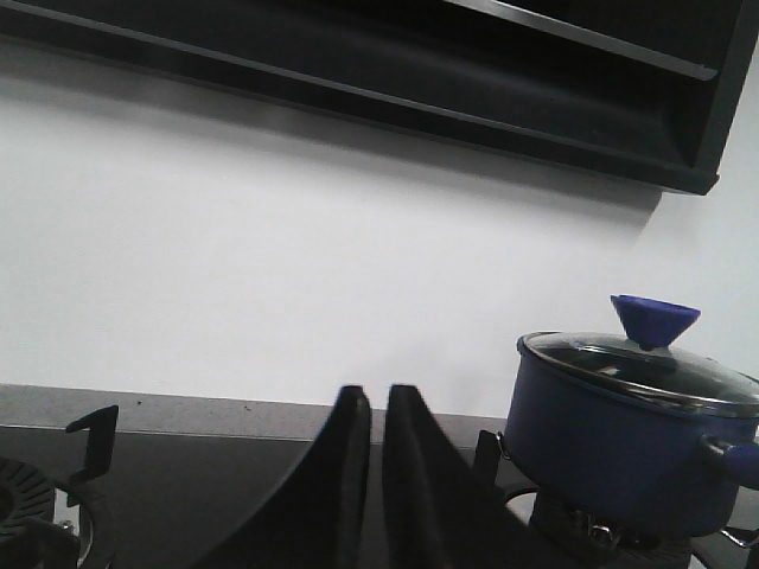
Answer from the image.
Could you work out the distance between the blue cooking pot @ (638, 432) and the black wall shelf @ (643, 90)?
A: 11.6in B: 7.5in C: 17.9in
C
